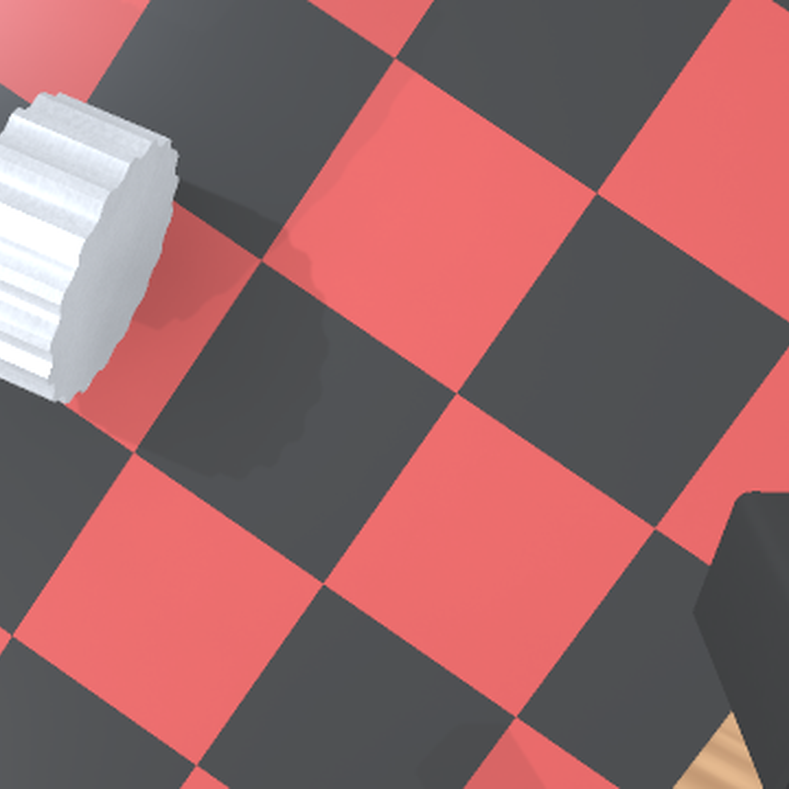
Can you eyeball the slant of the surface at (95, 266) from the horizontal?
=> Around 90°
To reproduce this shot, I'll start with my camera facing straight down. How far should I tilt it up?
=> Around 4°
